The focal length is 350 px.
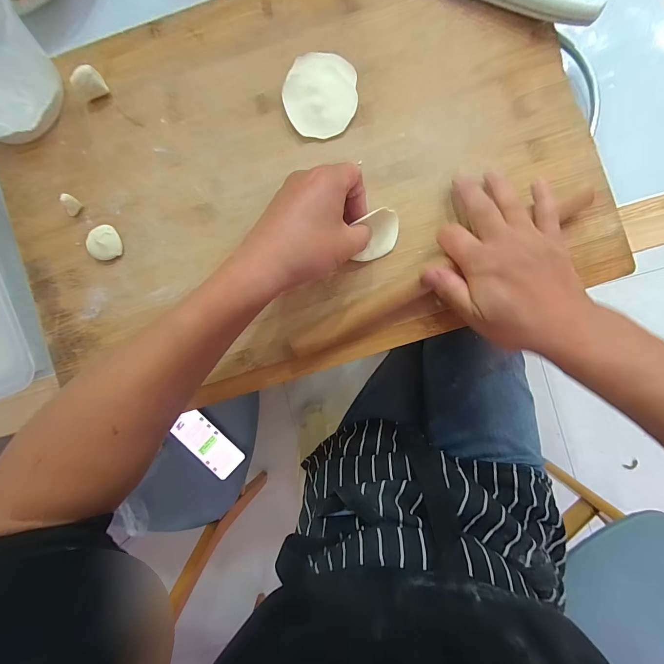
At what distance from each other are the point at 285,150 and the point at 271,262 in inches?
6.75

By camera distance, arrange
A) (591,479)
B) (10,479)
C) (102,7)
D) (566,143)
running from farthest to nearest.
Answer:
(591,479) → (102,7) → (566,143) → (10,479)

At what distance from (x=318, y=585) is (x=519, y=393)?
329mm

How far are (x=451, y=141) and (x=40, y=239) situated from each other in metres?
0.427

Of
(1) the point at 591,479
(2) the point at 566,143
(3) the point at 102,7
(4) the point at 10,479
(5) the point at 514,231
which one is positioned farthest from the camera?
(1) the point at 591,479

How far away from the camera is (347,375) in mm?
1081

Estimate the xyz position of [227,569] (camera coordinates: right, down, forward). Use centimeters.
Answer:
(-34.8, 78.6, 114.0)

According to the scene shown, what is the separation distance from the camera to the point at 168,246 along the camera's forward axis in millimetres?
352

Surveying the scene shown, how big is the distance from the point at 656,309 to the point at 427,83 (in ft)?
4.328

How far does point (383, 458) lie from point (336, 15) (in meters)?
0.508

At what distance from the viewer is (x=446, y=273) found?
0.296 metres

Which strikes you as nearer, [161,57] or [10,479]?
[10,479]

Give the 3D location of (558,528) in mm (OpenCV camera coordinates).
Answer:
(285, 247, 438)

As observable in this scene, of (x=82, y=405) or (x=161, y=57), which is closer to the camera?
(x=82, y=405)

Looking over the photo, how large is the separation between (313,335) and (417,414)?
0.904 feet

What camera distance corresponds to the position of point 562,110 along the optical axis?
33.3cm

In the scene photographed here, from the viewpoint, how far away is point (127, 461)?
0.242m

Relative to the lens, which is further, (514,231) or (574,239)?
(574,239)

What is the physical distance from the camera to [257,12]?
35.0cm

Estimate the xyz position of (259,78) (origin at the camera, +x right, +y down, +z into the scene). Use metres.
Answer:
(-0.073, -0.255, 0.349)

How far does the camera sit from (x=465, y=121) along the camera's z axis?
342mm

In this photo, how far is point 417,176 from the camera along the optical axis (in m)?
0.340

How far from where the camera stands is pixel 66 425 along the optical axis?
0.212 m
